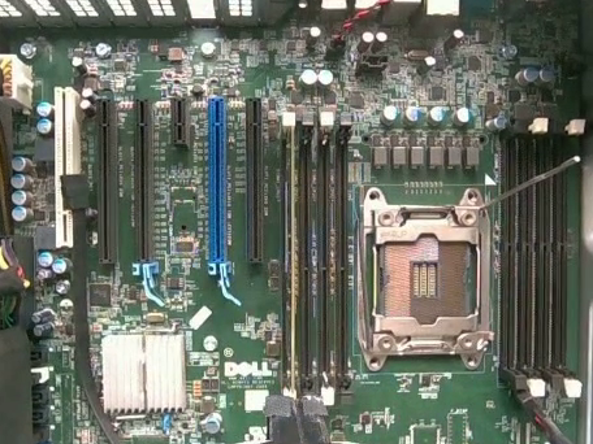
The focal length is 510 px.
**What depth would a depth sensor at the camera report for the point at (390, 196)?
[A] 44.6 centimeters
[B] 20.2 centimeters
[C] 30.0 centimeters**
[C]

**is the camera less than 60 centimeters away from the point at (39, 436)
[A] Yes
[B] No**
[A]

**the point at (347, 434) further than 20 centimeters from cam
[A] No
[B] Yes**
[B]

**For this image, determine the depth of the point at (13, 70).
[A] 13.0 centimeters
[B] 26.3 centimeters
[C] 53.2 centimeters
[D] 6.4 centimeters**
[B]

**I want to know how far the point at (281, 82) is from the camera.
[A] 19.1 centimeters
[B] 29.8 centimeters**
[B]

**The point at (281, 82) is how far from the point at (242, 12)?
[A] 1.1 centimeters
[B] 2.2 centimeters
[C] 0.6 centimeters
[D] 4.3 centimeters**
[D]

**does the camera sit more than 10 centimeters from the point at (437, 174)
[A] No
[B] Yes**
[B]

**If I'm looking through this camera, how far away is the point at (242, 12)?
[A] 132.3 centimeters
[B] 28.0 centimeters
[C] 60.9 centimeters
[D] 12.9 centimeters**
[B]

